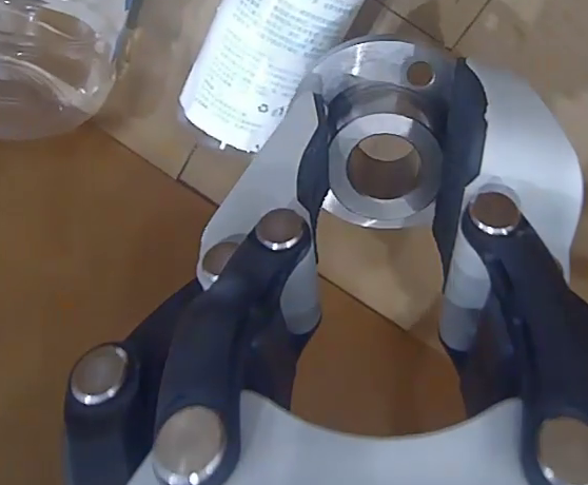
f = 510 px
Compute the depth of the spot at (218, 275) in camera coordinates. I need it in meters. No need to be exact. 0.09 meters
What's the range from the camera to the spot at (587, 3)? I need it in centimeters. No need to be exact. 13 centimeters
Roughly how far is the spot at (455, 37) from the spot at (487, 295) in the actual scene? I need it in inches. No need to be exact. 4 inches
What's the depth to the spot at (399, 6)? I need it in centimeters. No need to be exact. 15 centimeters
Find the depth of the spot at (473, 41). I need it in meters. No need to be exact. 0.15 meters
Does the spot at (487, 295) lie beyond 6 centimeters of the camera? yes
